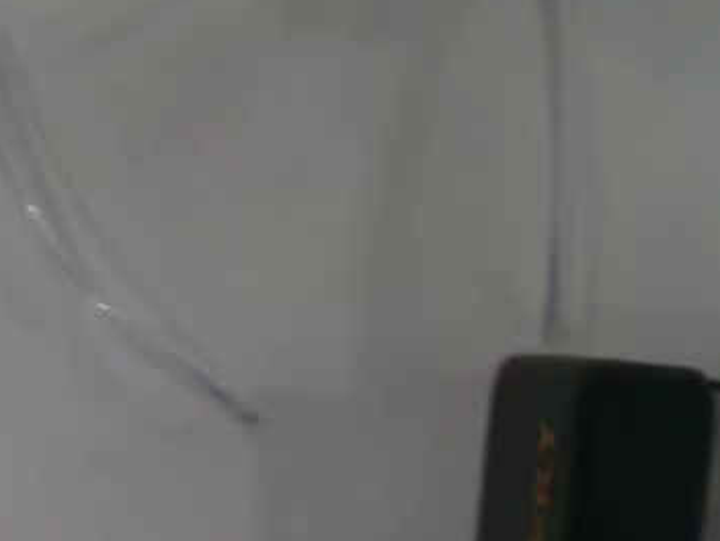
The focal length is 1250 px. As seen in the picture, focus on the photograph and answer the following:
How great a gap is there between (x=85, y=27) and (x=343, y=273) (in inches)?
3.65

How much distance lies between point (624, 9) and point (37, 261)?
5.76 inches

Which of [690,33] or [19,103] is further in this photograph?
[19,103]

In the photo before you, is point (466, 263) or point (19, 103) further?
point (19, 103)

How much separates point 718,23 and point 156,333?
135 mm

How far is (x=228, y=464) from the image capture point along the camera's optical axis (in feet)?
0.900

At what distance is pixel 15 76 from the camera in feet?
1.003

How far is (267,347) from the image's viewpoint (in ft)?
0.897

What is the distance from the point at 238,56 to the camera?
28.2 centimetres

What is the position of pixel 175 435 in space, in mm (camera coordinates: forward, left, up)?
(280, 41, -37)

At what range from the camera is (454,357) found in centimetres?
25.8

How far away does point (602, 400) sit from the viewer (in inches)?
7.35

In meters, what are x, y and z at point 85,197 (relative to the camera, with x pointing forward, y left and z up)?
(0.295, 0.066, 0.017)

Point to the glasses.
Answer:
(29, 214)

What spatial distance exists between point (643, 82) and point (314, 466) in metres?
0.102

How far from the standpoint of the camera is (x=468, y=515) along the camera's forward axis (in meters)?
0.254

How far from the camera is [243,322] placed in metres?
0.276
